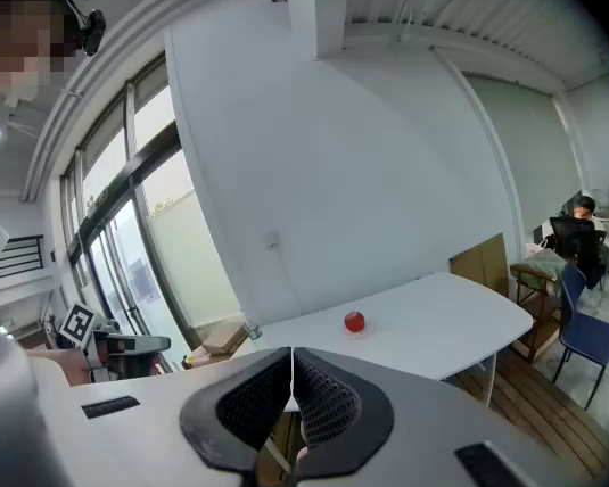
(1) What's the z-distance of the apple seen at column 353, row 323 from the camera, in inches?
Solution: It's 22.6in away.
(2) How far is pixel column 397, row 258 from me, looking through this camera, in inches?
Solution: It's 38.1in away.
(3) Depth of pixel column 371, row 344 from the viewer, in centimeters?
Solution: The camera is 49.1cm from pixel column 371, row 344.
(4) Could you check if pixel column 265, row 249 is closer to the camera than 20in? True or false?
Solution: false
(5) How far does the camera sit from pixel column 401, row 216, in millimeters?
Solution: It's 958mm away.
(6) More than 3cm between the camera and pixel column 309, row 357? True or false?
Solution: true
